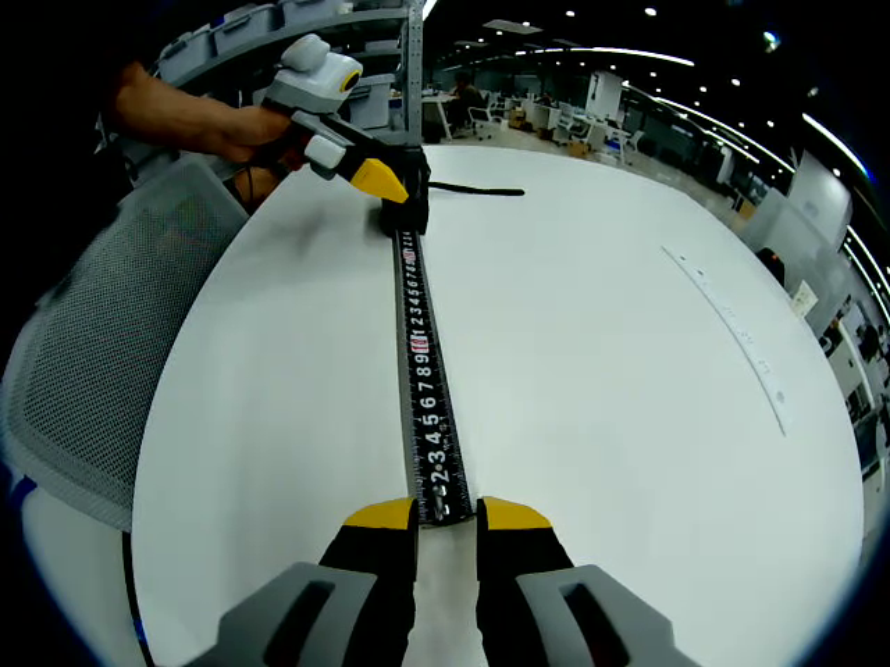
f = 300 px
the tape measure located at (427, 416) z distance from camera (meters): 0.149
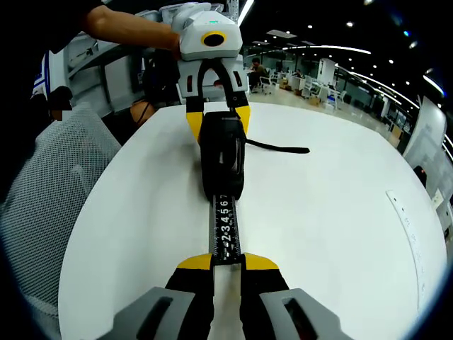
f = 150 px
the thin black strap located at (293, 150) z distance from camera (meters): 0.261
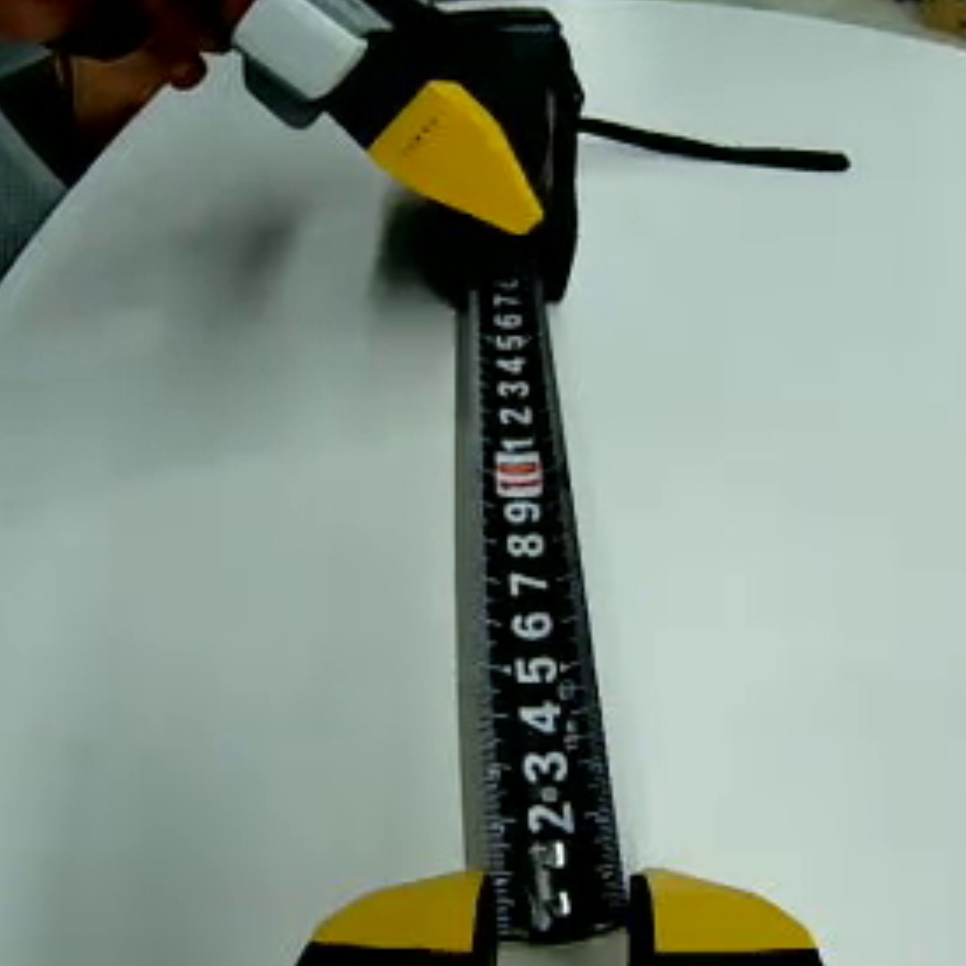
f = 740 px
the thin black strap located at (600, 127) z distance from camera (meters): 0.312
